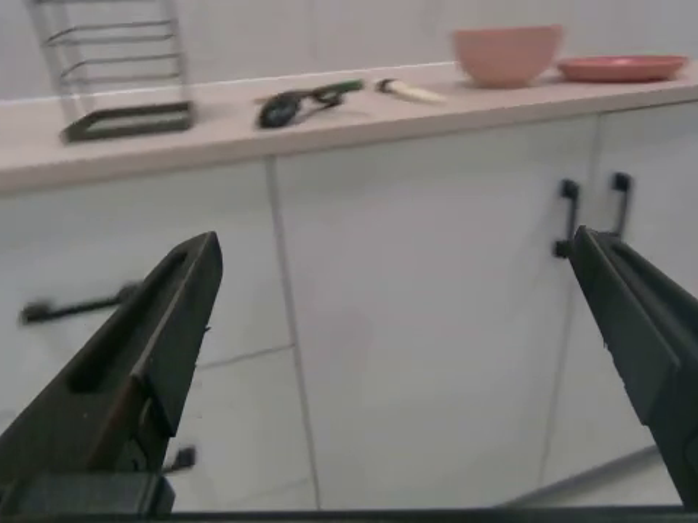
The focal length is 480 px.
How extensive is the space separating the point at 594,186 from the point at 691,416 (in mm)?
593

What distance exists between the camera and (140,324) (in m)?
0.095

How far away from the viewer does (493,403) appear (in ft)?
2.308

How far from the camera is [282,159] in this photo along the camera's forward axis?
0.461 meters

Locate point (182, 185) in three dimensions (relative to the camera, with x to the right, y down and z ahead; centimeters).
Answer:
(-15.3, -7.0, 44.4)

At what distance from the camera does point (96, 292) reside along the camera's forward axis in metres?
0.461

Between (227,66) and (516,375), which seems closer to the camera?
(516,375)

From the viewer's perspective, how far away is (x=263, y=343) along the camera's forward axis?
54.0cm

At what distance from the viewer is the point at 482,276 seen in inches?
23.68

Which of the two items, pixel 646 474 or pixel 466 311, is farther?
pixel 646 474

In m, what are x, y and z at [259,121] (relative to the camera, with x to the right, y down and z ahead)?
(-0.086, -0.134, 0.462)

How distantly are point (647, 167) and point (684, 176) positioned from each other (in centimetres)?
7.8

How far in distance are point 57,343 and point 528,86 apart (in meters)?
0.637

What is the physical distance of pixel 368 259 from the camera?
0.538m

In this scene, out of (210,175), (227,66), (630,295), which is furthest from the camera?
(227,66)

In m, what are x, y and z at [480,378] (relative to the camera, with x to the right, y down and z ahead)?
(0.187, 0.167, 0.673)

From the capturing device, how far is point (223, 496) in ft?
2.008

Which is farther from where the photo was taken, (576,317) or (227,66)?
(227,66)

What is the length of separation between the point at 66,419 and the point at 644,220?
749mm

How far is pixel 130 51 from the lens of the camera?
0.896 meters

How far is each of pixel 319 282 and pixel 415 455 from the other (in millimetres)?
336

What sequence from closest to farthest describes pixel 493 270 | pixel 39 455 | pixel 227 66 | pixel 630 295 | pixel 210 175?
1. pixel 39 455
2. pixel 630 295
3. pixel 210 175
4. pixel 493 270
5. pixel 227 66

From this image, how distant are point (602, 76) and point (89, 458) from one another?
0.741 m
